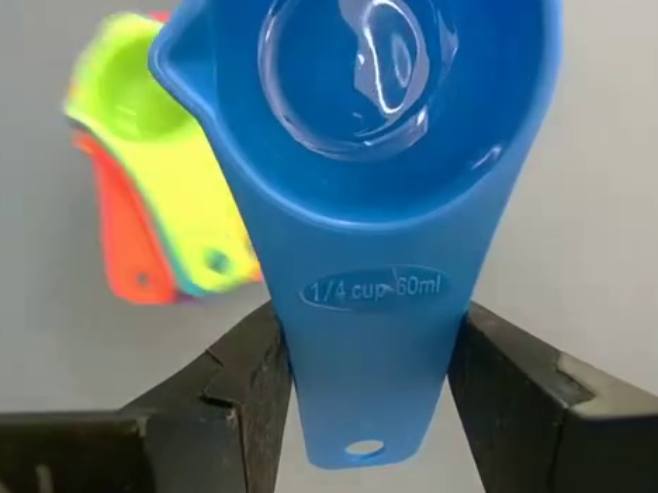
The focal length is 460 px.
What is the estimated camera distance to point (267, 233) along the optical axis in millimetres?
76

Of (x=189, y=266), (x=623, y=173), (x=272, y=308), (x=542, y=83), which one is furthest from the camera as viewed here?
(x=623, y=173)

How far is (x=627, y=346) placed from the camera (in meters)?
0.251

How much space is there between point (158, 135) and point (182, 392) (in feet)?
0.600

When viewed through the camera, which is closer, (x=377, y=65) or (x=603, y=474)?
(x=603, y=474)

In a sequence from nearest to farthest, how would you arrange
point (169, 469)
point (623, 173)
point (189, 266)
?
point (169, 469), point (189, 266), point (623, 173)

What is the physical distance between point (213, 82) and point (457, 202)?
0.044 metres

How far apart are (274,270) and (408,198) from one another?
0.027 m

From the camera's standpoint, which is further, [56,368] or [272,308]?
[56,368]

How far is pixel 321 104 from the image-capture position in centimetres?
8.1

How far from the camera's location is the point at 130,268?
218 mm

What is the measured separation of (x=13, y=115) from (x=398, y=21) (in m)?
0.342

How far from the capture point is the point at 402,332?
9.2cm

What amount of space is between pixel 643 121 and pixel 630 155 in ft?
0.080

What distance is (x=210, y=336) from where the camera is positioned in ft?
0.905

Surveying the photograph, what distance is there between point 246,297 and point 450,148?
0.704 ft

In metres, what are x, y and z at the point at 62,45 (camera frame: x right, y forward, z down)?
(-0.191, 0.330, -0.144)

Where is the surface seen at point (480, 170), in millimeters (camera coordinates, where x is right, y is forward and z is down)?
(26, 77, -13)

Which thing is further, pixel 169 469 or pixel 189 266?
pixel 189 266

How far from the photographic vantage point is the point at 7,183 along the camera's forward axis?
311 mm

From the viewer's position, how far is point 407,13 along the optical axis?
0.075 m

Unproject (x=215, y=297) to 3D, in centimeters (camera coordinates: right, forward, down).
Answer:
(-6.8, 28.0, 3.1)

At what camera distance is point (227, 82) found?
2.85 inches
